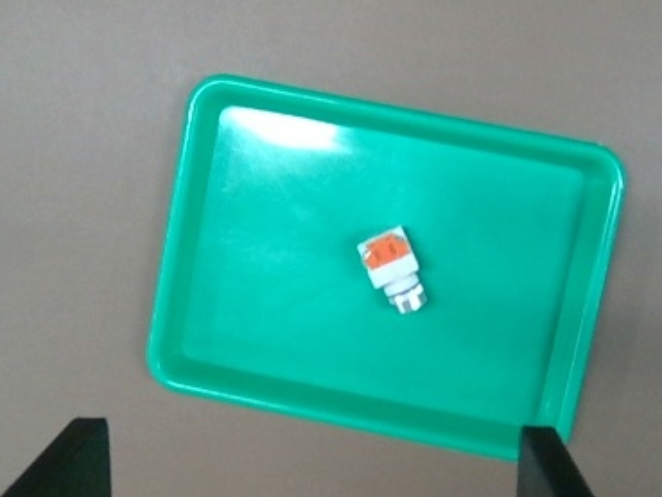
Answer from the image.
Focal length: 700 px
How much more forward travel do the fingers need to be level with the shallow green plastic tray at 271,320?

39.7 cm.

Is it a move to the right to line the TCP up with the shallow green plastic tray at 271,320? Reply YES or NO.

NO.

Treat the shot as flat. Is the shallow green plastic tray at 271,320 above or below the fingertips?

Above.

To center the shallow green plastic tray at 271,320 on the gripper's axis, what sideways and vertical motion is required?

Left: 6.1 cm, down: 6.8 cm.

